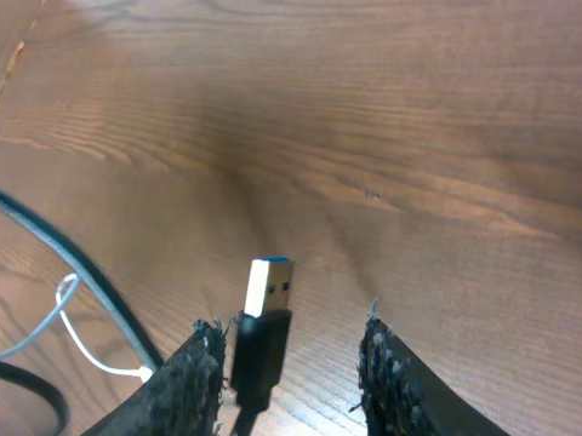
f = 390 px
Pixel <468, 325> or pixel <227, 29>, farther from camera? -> Pixel <227, 29>
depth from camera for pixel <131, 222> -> 46.2 centimetres
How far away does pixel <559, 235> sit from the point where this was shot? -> 25.4 centimetres
